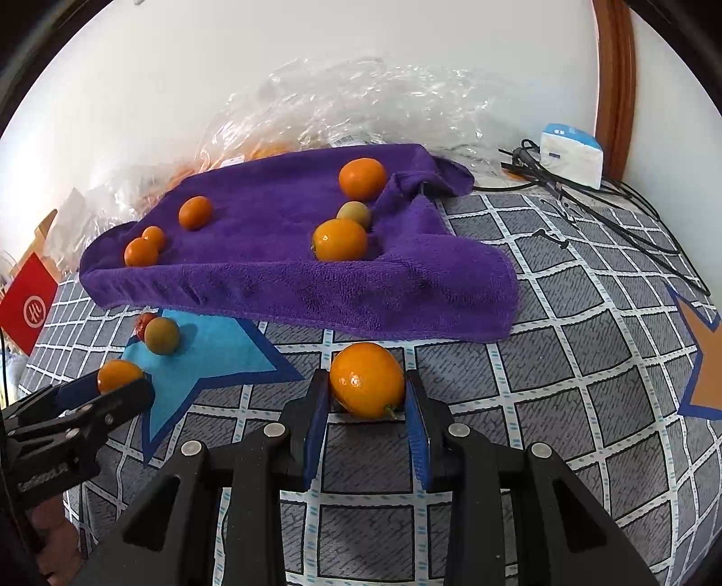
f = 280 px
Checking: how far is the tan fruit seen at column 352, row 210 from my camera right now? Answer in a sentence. It's about 19.1 cm away.
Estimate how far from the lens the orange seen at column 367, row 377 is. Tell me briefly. 10.3 cm from the camera.
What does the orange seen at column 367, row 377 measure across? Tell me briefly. The orange seen at column 367, row 377: about 2.8 cm.
